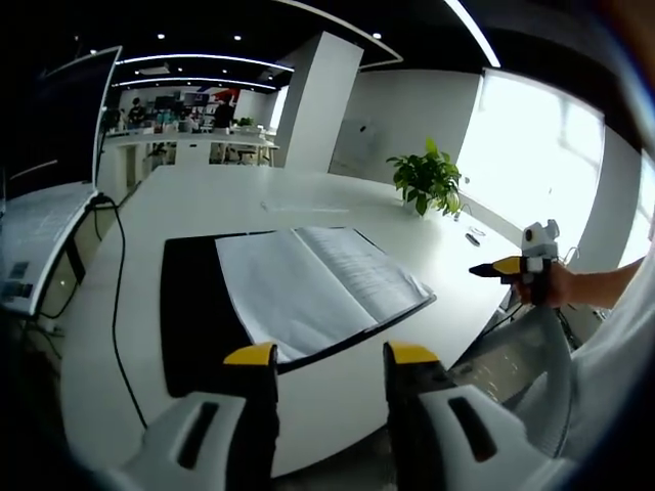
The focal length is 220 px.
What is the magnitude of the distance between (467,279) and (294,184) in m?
0.760

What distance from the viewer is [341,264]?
42.1 cm

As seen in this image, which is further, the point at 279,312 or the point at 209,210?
the point at 209,210

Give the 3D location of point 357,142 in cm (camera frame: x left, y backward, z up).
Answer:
(-45.3, -329.3, 172.3)

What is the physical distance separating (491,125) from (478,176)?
70.9cm

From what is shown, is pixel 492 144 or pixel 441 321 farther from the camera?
pixel 492 144

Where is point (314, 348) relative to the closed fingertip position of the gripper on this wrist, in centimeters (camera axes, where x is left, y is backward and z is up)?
(2.4, -13.7, -7.2)

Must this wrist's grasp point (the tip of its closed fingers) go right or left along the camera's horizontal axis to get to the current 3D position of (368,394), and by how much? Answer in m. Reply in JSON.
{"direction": "right", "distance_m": 0.043}

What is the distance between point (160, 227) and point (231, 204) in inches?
9.16

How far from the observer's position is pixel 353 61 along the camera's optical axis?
229.3 cm

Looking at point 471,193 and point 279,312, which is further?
point 471,193

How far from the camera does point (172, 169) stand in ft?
2.470

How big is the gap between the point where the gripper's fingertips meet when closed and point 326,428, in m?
0.141

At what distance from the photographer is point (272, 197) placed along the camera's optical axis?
692mm

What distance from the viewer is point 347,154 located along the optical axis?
11.539ft

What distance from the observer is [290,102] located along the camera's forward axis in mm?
2589

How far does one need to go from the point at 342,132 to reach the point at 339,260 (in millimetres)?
3723

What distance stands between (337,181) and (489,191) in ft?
6.446

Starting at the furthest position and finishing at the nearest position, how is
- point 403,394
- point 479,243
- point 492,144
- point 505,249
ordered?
point 492,144 > point 505,249 > point 479,243 > point 403,394

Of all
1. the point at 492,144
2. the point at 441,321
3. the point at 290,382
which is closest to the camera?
the point at 290,382

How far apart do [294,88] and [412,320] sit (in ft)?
10.836

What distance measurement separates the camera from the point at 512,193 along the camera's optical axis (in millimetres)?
1698

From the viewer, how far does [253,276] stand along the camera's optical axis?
340mm

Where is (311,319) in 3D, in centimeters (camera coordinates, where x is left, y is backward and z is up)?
(2.7, -29.3, -10.4)

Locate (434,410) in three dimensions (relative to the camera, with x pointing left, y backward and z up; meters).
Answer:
(-0.033, -0.048, -0.053)

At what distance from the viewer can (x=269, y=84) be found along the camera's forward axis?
5206 millimetres

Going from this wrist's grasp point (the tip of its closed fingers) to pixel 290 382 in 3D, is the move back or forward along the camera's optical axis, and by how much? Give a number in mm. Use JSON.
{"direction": "forward", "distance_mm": 91}
